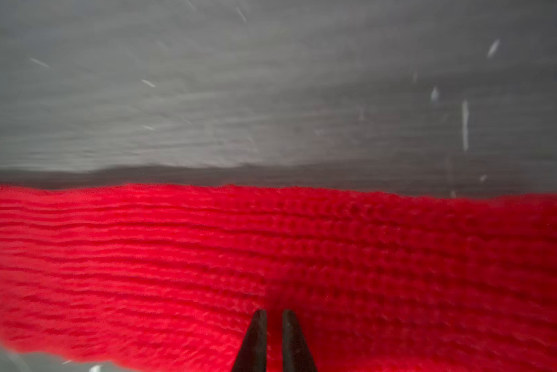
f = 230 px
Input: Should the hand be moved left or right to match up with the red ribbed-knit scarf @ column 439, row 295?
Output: Measured against the claw, the red ribbed-knit scarf @ column 439, row 295 lies right.
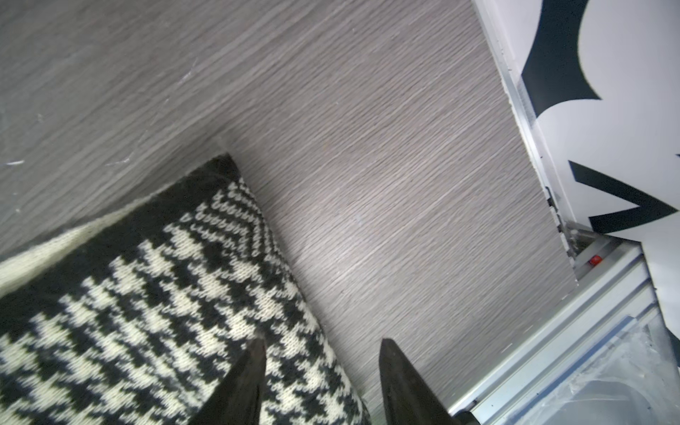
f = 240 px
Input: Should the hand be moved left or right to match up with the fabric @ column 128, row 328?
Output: Measured against the claw, the fabric @ column 128, row 328 lies left.
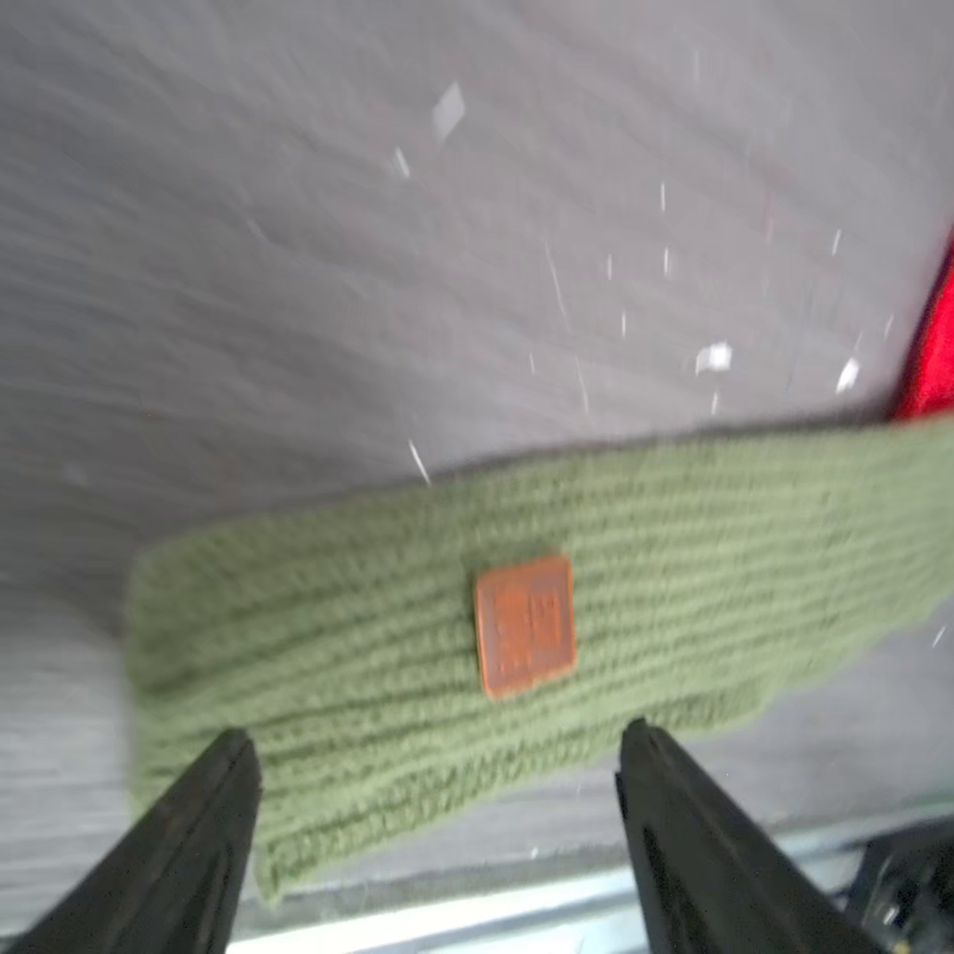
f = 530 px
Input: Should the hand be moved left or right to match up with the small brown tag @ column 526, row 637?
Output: Measured against the claw, the small brown tag @ column 526, row 637 lies right.
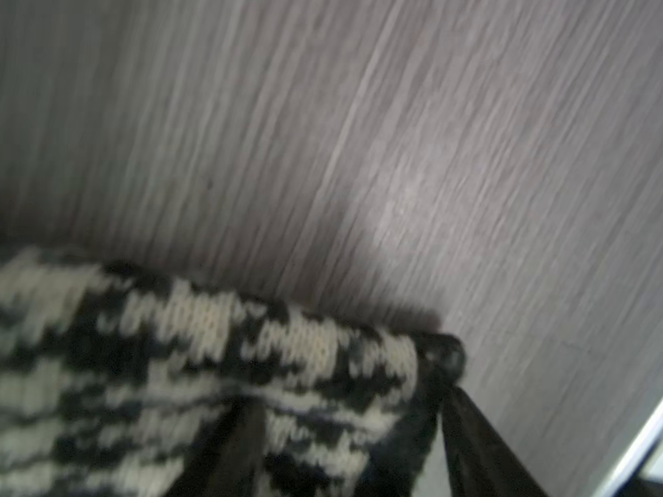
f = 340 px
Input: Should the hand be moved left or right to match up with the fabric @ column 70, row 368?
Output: Measured against the claw, the fabric @ column 70, row 368 lies left.
